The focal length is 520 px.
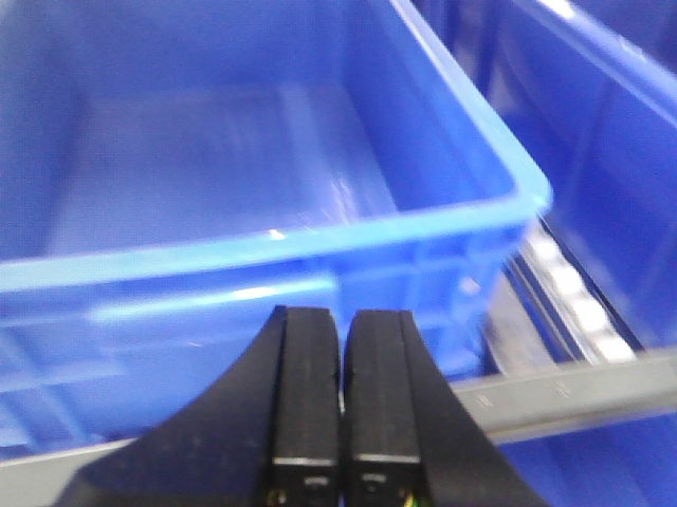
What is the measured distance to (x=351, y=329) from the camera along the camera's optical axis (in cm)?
10.8

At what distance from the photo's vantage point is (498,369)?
349 mm

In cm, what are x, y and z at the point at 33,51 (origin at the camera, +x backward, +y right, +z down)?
(-45.8, -25.4, -15.6)

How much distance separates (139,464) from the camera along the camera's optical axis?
6.9 cm

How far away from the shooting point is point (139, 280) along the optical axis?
0.218 meters

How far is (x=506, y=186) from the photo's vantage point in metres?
0.258

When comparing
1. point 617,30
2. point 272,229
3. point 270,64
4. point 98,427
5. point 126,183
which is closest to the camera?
point 98,427

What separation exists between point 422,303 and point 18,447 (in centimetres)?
24.3

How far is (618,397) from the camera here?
355 millimetres

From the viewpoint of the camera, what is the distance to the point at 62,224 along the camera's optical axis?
1.512 feet

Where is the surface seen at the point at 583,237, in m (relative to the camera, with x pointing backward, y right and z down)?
(-0.419, 0.205, 0.006)

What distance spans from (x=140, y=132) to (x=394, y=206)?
0.286 m

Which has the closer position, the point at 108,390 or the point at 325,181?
the point at 108,390

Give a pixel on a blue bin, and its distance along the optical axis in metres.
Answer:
[266,255], 0.217 metres

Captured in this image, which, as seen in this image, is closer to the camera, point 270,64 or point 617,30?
point 270,64

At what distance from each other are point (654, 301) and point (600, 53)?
171 millimetres

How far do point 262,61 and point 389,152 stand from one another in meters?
0.216

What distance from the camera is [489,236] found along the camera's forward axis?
244 mm
